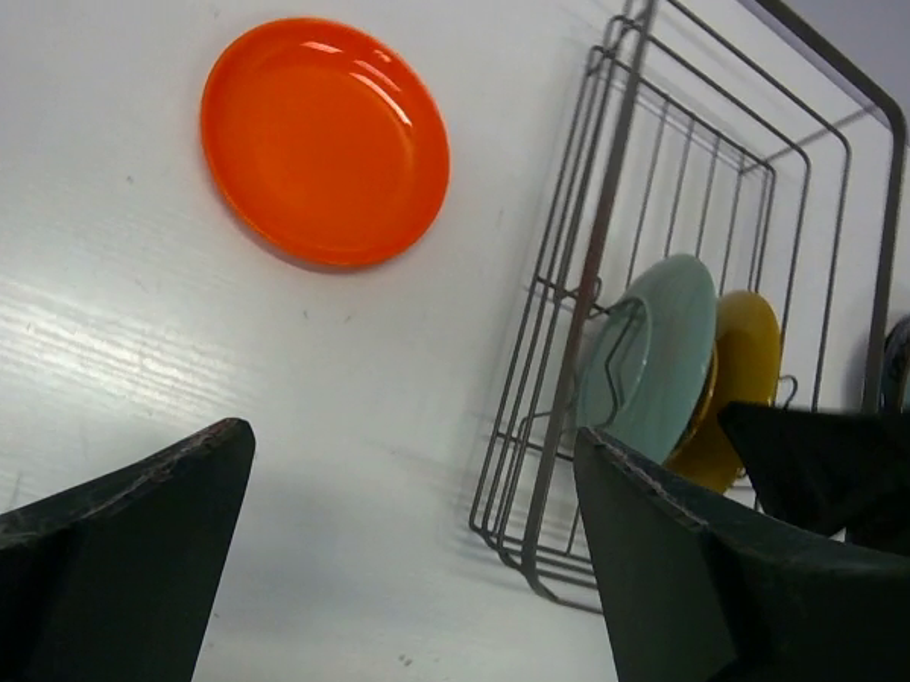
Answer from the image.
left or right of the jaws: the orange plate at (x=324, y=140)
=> Confirmed: left.
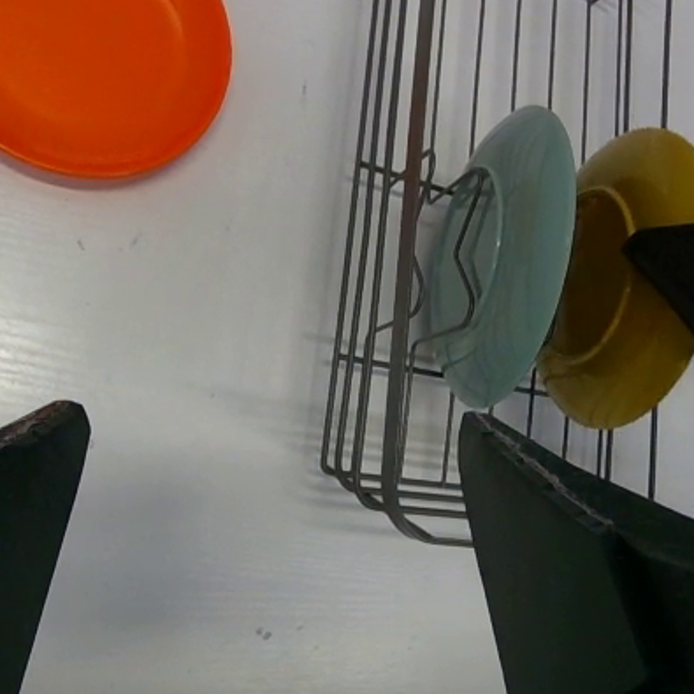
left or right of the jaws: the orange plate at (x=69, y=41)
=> Confirmed: left.
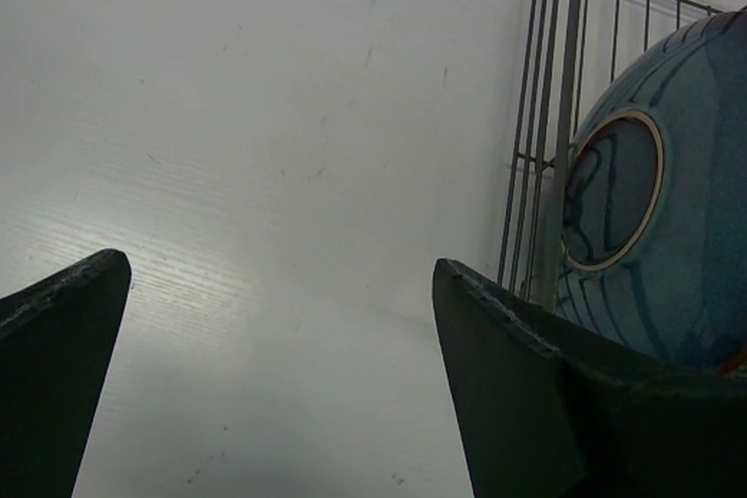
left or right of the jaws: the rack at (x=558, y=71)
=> Confirmed: right.
